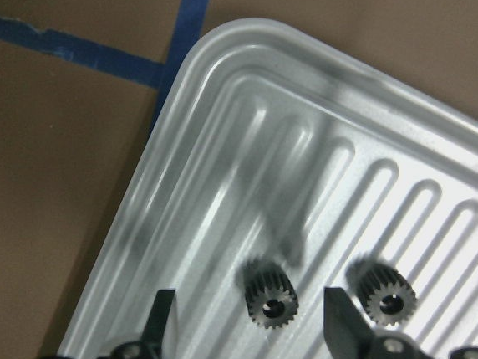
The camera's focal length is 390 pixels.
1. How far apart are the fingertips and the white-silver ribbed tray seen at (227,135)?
Roughly 71 millimetres.
